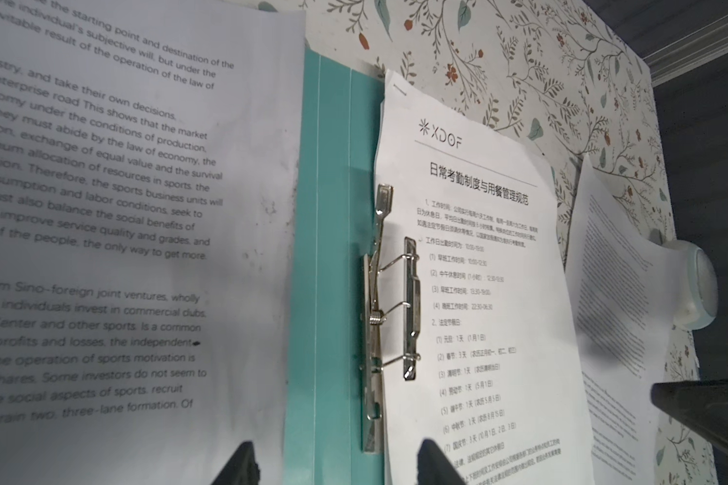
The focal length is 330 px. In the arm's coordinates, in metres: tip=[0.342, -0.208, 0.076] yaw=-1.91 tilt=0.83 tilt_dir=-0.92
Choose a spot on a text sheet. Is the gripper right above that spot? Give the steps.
Text sheet: at (70, 233)
Going straight down, the gripper lands at: (272, 427)
Offset right in the image ≈ -0.075 m
Offset up in the image ≈ 0.068 m
Image right, in the arm's axes = (cos(yaw), sin(yaw)) = (cos(-1.91), sin(-1.91)) = (-0.333, -0.943)
Image up, in the arm's axes = (-sin(yaw), cos(yaw)) = (0.943, -0.333)
Move = offset right × image right + offset up × image up = -0.075 × (-0.333, -0.943) + 0.068 × (0.943, -0.333) = (0.089, 0.048) m
New position = tip + move = (0.342, -0.208) + (0.089, 0.048) = (0.431, -0.160) m
Distance to move = √(0.089² + 0.048²) = 0.101 m
Lined up (within 0.02 m)? 0.101 ≥ 0.02, so no
